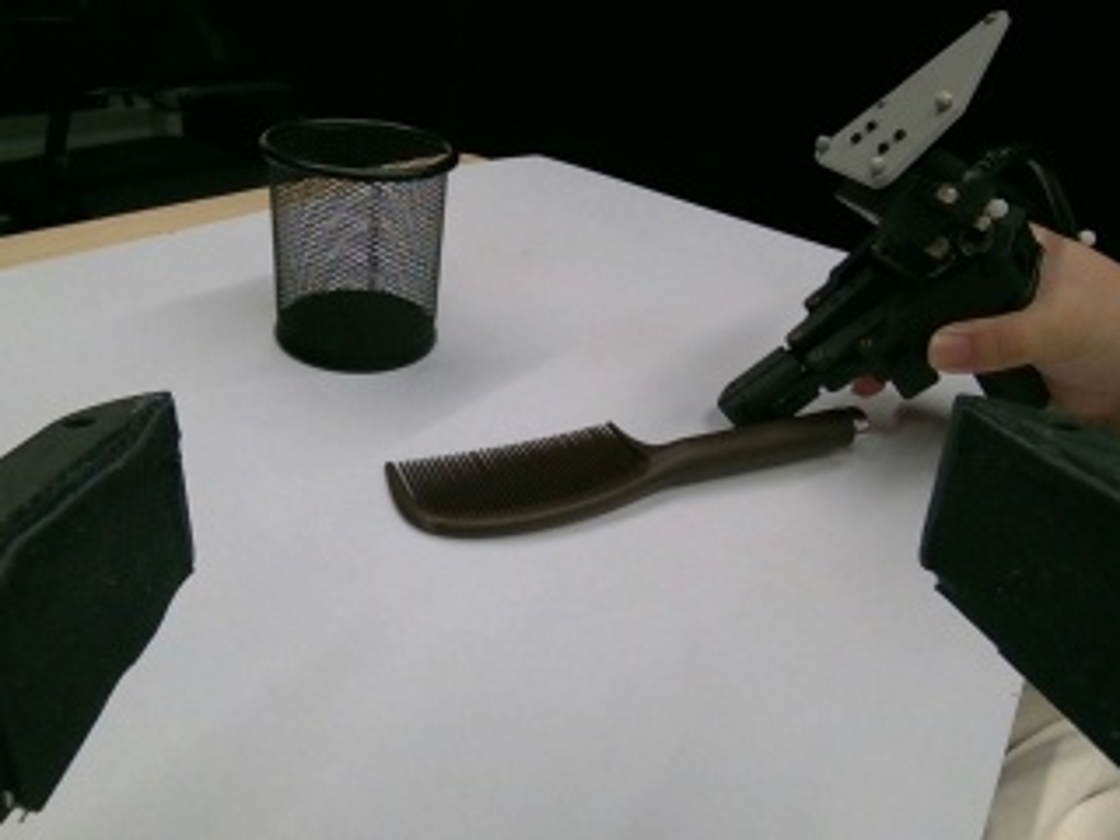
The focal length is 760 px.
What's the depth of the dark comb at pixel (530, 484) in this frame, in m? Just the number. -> 0.304
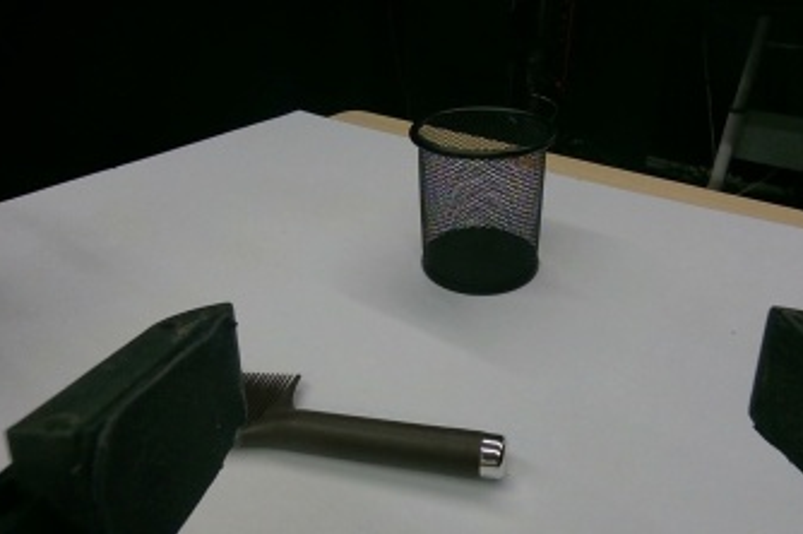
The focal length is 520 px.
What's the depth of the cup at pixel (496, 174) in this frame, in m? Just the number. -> 0.300
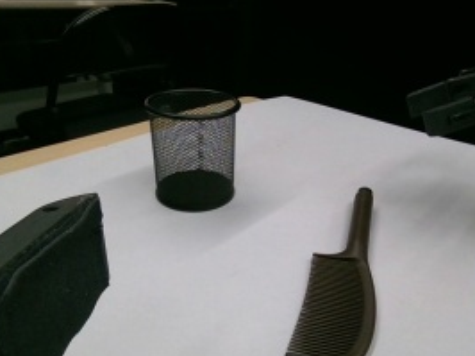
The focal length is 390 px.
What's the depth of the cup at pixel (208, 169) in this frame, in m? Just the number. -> 0.367
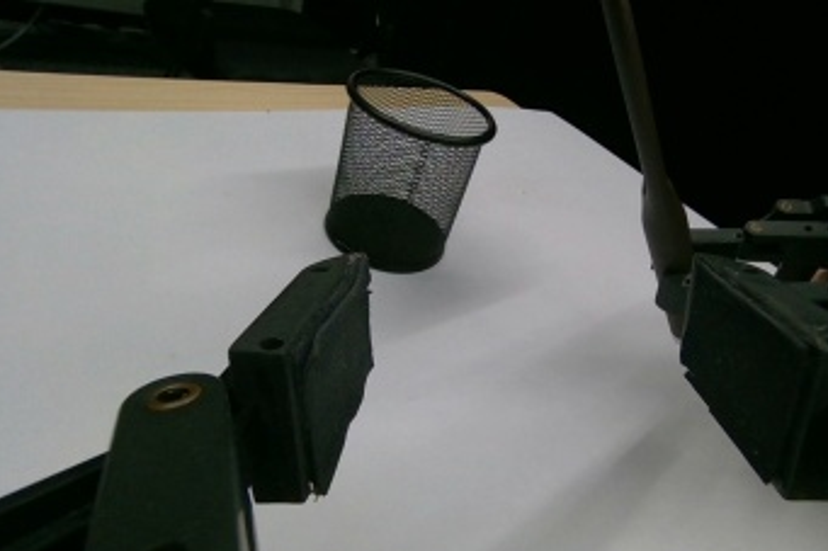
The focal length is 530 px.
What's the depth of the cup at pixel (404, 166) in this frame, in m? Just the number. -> 0.292
